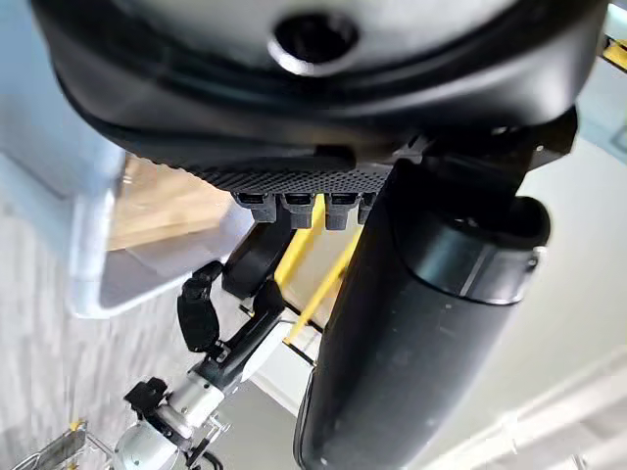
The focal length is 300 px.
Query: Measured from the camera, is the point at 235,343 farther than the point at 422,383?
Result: yes
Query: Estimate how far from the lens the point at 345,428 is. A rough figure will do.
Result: around 85 millimetres
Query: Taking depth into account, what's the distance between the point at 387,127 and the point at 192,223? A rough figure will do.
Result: around 546 millimetres
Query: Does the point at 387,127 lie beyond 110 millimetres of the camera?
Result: no
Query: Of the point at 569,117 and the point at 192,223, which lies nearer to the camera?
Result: the point at 569,117
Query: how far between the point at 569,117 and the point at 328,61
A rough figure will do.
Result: around 44 millimetres
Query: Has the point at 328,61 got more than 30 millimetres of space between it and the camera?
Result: yes
